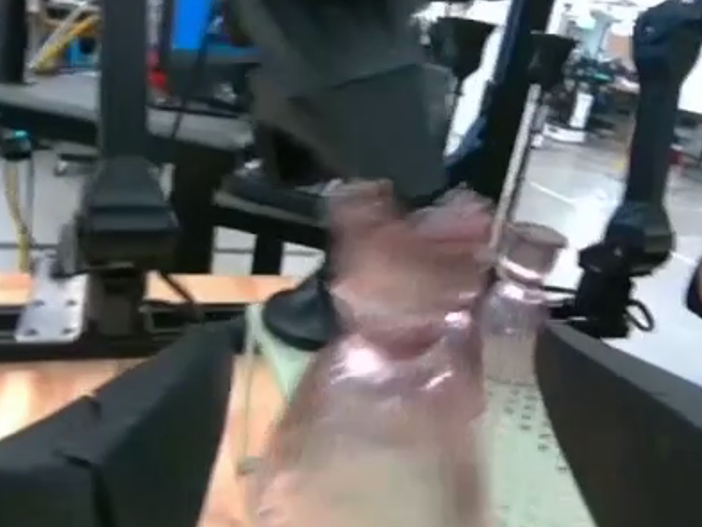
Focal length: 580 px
> distance camera the pink holder near (384, 367)
[metres] Leave out the unit.
0.139
> Which of the two, point (74, 100) or point (447, 208), is further from the camera?
point (74, 100)
> What's the distance to point (240, 140) from the camera position in metres? Leave out the unit.
0.842
> Give an estimate of the distance between point (74, 100) and the pink holder near (384, 367). [metres] Leave out the unit.
0.878
> Looking at this photo, is point (395, 270) or point (599, 488) farther from where the picture was taken?
point (395, 270)
> What's the camera's distance to point (493, 351) in metres? Leave out the unit.
0.371
